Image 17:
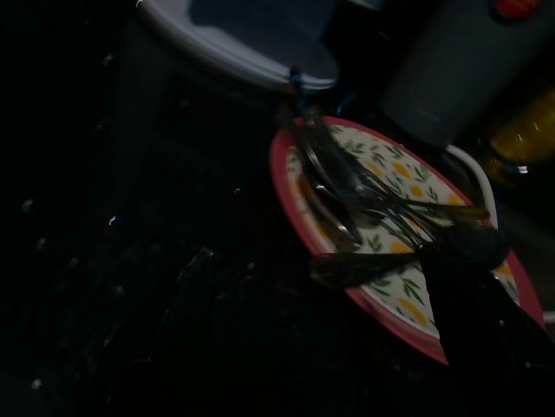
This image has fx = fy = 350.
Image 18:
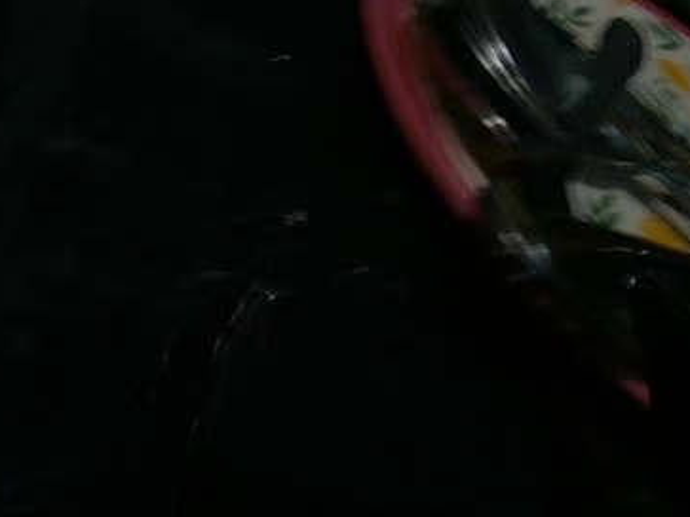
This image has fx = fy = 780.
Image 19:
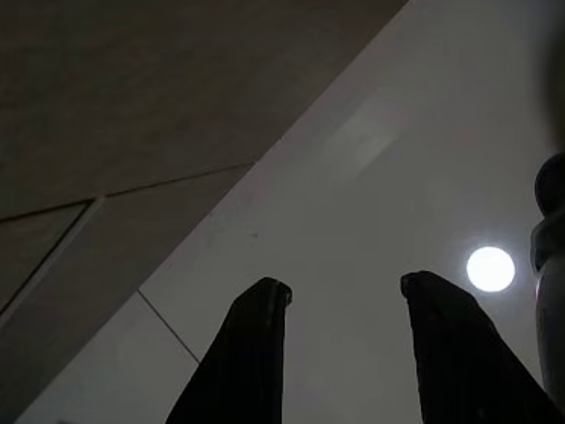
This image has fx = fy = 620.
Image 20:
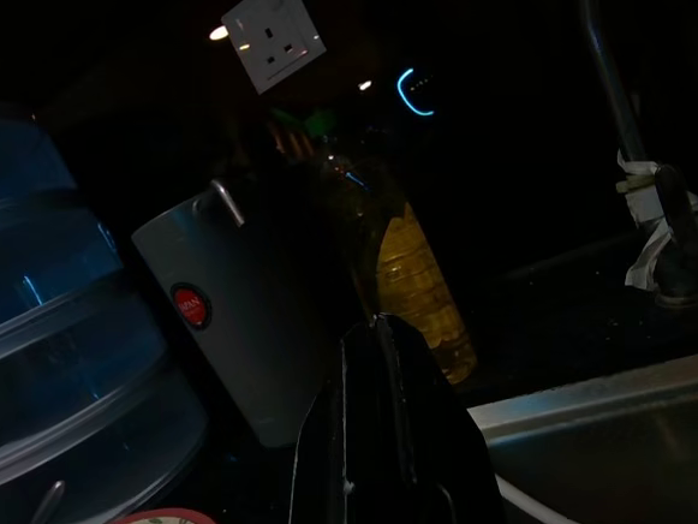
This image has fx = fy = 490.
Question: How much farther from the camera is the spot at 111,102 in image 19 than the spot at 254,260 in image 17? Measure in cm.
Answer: 10.1 cm

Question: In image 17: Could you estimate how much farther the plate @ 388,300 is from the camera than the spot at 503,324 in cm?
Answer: approx. 12.1 cm

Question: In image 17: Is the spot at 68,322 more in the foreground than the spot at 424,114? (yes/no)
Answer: yes

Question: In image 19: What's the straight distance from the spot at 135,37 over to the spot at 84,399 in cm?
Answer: approx. 72.1 cm

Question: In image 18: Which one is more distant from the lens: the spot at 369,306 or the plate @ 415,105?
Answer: the plate @ 415,105

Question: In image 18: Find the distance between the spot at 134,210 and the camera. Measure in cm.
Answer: approx. 14.3 cm

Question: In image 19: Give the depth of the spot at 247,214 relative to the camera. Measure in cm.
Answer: approx. 71.3 cm

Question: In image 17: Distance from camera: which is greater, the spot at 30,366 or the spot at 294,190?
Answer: the spot at 294,190

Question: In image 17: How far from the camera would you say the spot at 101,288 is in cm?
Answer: approx. 13.5 cm

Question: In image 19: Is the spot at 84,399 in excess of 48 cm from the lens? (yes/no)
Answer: yes

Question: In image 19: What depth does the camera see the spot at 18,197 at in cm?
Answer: approx. 29.2 cm

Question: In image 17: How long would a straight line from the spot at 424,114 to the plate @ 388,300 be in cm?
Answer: approx. 30.2 cm

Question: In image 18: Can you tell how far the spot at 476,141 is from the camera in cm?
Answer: approx. 16.8 cm

